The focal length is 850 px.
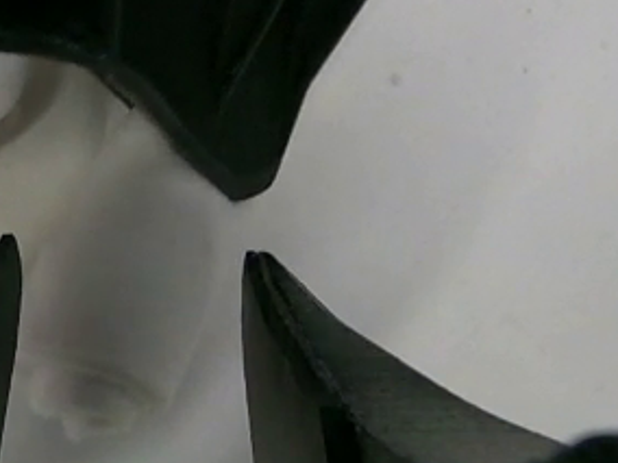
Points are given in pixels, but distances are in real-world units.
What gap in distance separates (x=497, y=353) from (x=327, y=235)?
61 mm

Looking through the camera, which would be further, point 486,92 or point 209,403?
point 486,92

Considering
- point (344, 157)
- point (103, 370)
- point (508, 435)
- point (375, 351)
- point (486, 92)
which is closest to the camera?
point (508, 435)

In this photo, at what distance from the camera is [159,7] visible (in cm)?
13.2

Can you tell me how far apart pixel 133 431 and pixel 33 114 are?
0.269 feet

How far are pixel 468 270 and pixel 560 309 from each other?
1.27 inches

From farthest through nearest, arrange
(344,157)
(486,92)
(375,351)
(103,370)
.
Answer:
(486,92), (344,157), (103,370), (375,351)

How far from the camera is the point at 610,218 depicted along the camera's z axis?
0.28 meters

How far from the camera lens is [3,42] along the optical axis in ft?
0.34

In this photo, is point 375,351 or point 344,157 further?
point 344,157

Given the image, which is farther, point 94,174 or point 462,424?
point 94,174

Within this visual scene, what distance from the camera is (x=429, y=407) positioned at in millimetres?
87

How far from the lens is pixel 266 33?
0.16 m

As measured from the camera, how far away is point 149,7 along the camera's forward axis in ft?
0.42

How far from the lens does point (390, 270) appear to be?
0.24 metres

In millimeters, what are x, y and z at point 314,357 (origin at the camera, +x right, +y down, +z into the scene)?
(0, 14, 99)

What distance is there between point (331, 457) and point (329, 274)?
161mm

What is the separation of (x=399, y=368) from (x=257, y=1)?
76 mm

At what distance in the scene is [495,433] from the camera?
0.258ft

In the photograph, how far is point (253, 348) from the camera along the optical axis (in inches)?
5.25

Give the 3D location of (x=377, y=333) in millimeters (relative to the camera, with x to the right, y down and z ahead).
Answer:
(18, 27, 239)

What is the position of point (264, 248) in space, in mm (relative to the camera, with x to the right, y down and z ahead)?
(-12, 4, 227)

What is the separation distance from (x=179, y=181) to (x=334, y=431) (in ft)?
0.48
